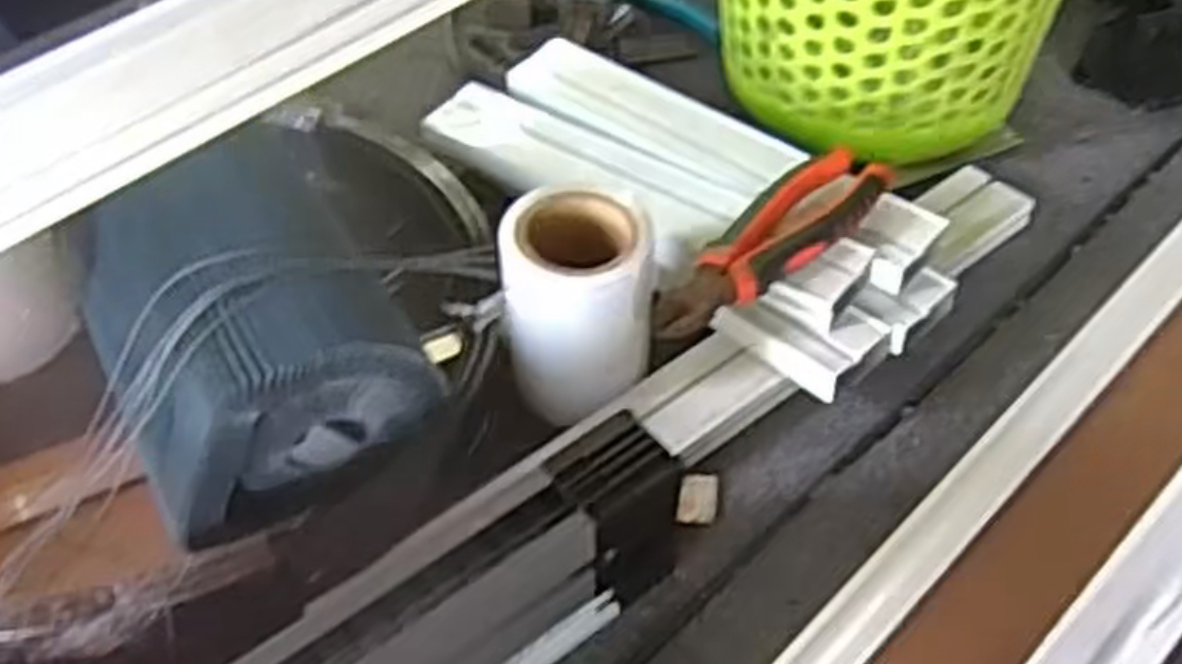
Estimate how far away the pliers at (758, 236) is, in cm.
58.7
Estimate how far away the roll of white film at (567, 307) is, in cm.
56.4
